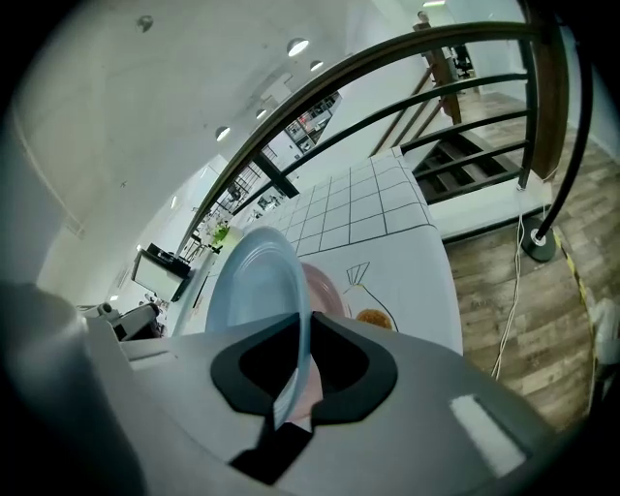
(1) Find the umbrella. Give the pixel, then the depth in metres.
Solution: No umbrella visible.
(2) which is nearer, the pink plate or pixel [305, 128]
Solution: pink plate
